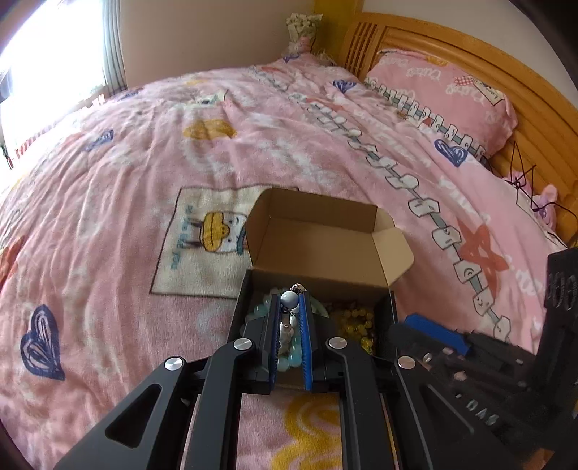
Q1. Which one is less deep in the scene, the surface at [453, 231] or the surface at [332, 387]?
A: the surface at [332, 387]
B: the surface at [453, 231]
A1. A

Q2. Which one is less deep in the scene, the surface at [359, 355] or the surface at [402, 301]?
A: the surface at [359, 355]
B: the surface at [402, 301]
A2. A

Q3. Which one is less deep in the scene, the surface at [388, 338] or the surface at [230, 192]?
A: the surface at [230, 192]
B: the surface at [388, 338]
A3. B

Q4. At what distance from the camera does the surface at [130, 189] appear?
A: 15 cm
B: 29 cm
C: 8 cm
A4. B

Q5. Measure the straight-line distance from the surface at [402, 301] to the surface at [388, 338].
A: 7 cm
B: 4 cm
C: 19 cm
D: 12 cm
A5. D

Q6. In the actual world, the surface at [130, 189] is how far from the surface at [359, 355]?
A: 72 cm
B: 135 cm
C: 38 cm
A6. C

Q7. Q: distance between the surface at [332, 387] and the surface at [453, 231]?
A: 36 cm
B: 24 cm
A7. A

